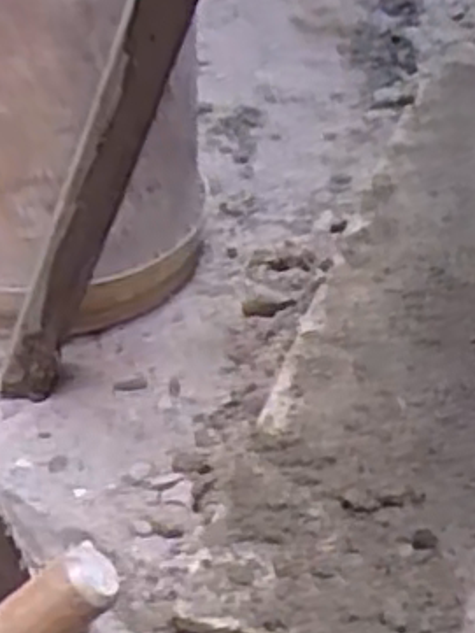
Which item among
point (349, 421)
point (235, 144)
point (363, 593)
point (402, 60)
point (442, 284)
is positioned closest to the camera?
point (363, 593)

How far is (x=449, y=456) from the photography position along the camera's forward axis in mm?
773

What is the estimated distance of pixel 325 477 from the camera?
0.755 metres

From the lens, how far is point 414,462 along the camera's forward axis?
77.0cm

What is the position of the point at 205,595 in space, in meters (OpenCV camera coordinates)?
(-0.020, 0.177, 0.676)

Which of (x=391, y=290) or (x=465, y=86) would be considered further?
(x=465, y=86)

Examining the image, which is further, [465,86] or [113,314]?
[465,86]

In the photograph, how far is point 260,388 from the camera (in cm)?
84.4

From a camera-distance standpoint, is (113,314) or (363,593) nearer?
(363,593)

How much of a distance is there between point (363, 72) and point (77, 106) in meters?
0.634

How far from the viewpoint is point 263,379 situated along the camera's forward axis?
2.797ft

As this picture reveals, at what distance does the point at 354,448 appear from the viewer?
78.3 cm

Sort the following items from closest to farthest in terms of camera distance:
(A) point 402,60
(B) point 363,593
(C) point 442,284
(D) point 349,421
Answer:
(B) point 363,593 < (D) point 349,421 < (C) point 442,284 < (A) point 402,60

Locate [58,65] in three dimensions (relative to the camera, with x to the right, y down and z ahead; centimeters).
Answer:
(-12.9, -17.9, 79.7)

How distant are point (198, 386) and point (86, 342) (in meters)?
0.108

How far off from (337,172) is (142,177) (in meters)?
0.293

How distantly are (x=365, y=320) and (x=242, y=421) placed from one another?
0.160 metres

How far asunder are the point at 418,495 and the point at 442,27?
827mm

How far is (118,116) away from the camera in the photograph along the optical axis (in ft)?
2.369

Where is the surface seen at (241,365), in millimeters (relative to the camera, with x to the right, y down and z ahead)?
(3, 41, 886)

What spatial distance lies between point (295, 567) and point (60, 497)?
7.49 inches

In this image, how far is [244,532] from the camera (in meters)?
0.721

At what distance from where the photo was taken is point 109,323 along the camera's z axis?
3.130 feet
